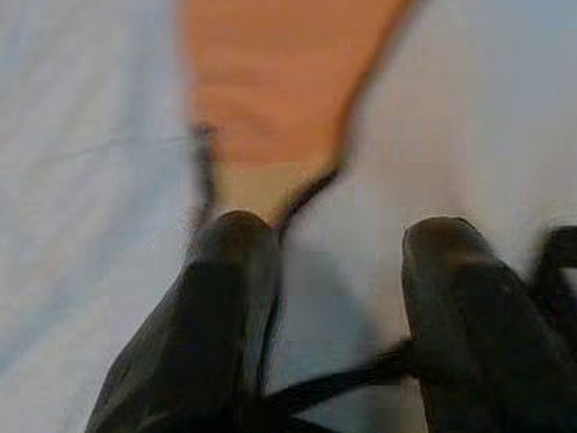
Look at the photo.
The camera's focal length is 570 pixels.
Where along the depth axis is the surface at (10, 224), counting from the camera in centimetres? Format: JSON -> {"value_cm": 17.1}
Where along the depth axis is the surface at (32, 307), counting from the camera in centimetres? Format: JSON -> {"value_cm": 15.0}
Where along the depth axis is the surface at (358, 178), counting from the camera in centimetres? Format: JSON -> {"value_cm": 11.6}
Where along the depth axis is the surface at (203, 312), counting from the camera in centimetres? Format: JSON -> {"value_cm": 6.9}
